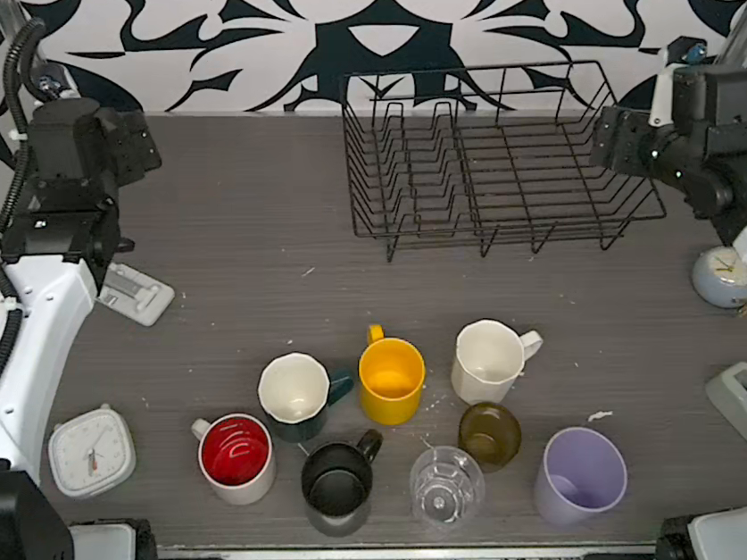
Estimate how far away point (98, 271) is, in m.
0.58
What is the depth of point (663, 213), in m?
0.96
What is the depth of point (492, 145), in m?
1.17
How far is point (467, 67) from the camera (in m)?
1.20
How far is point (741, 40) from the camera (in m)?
1.12
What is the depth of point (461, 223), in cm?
101.5
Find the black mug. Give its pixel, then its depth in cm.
(337, 479), 82.7 cm
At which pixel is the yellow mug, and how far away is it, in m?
(391, 374), 0.902 m
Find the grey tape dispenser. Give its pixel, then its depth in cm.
(741, 390), 86.4 cm
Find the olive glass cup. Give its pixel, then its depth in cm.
(491, 434), 85.9 cm
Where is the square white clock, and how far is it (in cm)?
(106, 455), 82.5 cm
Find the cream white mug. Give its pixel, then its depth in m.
(489, 355), 0.888 m
